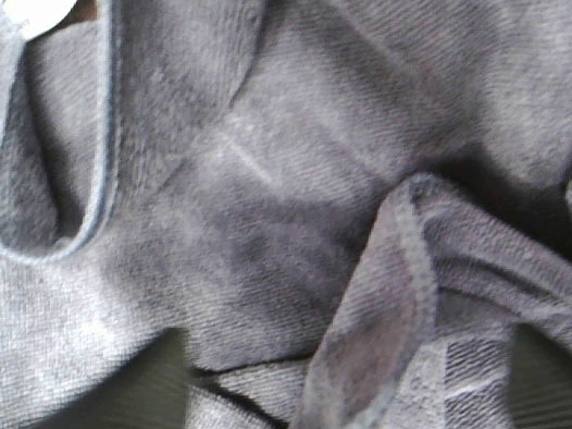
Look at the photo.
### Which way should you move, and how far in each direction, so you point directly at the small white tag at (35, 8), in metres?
0.075 m to the left; 0.075 m up.

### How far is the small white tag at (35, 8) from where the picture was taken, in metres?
0.132 m.

